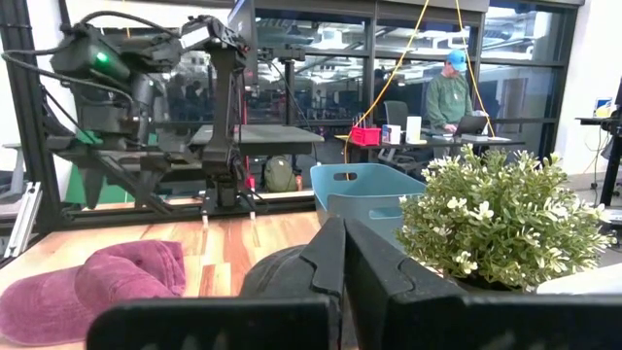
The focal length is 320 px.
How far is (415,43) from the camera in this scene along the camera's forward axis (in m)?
3.54

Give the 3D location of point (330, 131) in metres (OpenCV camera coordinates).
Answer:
(0.163, -0.486, 3.531)

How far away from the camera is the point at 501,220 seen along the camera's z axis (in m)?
0.29

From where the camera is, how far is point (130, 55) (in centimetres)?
45.4

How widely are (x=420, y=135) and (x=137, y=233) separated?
2370 millimetres

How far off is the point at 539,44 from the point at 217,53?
441.5 cm

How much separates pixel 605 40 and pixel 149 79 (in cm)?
475.6

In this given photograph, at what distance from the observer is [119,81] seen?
0.44 metres

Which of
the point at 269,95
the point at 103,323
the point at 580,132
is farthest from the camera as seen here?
the point at 580,132

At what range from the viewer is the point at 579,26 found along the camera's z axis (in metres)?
3.66

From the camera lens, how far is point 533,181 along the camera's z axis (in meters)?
0.30

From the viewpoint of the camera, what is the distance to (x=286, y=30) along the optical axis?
132.54 inches

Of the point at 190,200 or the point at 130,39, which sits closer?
the point at 130,39

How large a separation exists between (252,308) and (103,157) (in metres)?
0.50

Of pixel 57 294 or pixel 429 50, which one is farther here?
pixel 429 50

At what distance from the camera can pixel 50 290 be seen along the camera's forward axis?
1.277 feet

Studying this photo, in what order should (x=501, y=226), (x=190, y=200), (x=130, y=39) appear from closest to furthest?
(x=501, y=226), (x=130, y=39), (x=190, y=200)

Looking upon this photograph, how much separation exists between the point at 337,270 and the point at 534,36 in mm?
4793

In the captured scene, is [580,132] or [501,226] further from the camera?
[580,132]

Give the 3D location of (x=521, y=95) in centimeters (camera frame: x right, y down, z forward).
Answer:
(249.4, -96.6, 379.9)

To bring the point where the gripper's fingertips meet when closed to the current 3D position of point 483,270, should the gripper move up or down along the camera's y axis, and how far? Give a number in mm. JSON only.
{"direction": "down", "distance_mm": 72}

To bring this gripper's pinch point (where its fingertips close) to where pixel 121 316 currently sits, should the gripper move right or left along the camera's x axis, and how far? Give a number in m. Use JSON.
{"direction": "left", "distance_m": 0.032}

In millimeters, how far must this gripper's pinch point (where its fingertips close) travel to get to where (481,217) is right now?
219

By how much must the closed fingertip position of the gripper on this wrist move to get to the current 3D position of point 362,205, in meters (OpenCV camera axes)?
(0.064, 0.031, 0.405)

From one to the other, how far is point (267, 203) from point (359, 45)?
3.12m

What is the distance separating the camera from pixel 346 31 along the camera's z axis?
11.268 feet

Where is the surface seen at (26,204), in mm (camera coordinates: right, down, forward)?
(-566, 57, 609)
